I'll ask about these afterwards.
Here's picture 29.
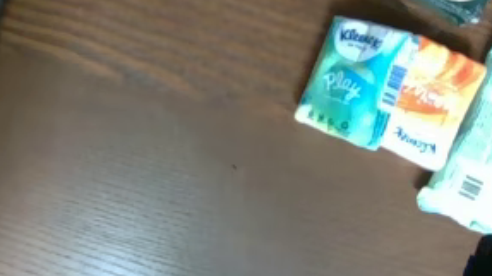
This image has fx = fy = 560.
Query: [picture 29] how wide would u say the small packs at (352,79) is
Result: 53 millimeters
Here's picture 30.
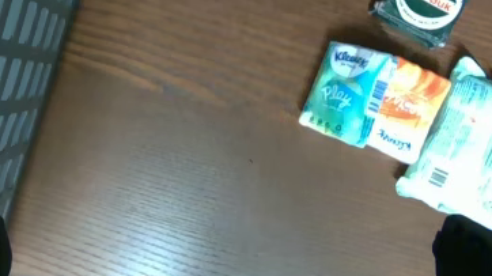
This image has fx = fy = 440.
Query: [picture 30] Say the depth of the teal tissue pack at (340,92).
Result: 343 millimeters
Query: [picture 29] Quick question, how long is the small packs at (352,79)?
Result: 74 millimeters
